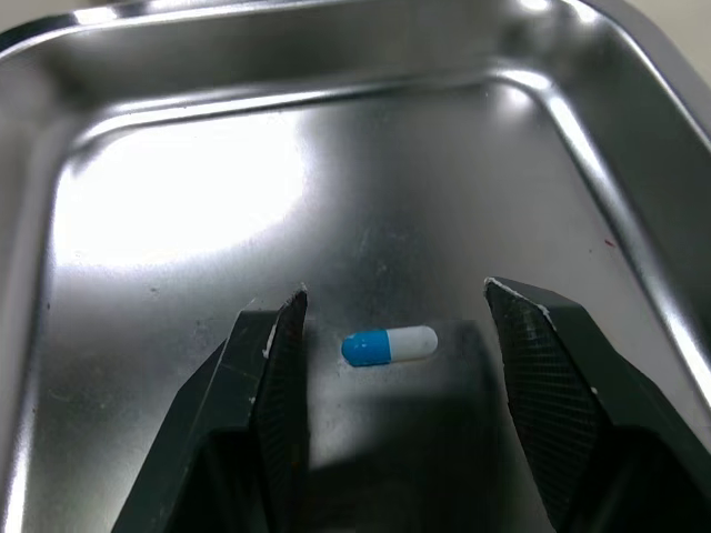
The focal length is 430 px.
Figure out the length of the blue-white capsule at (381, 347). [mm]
23
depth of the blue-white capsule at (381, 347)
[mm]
101
